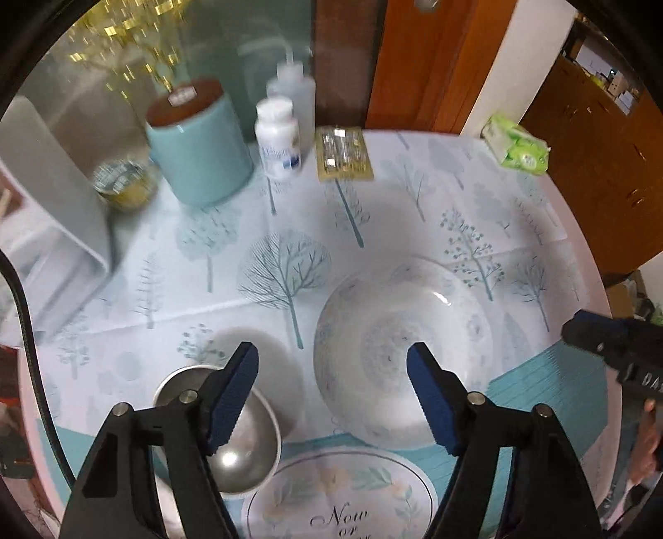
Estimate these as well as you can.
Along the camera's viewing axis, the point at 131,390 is twenty centimetres out.
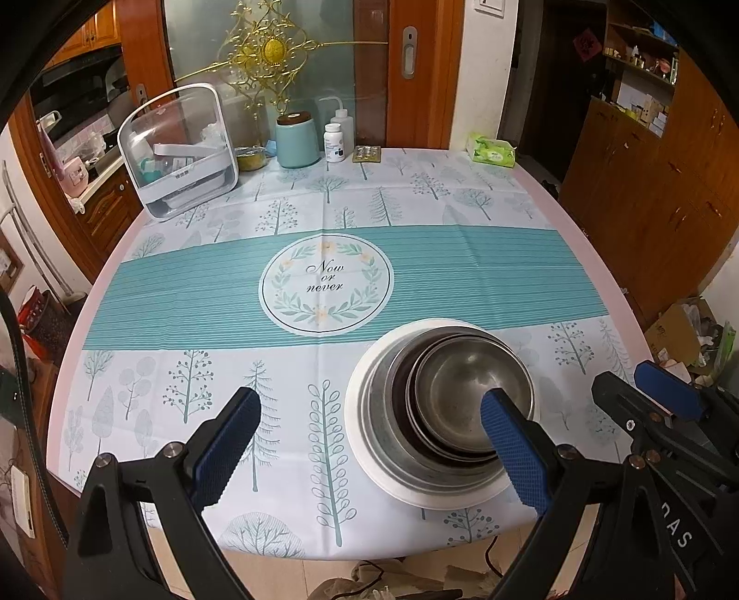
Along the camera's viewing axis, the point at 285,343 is thirty-six centimetres out.
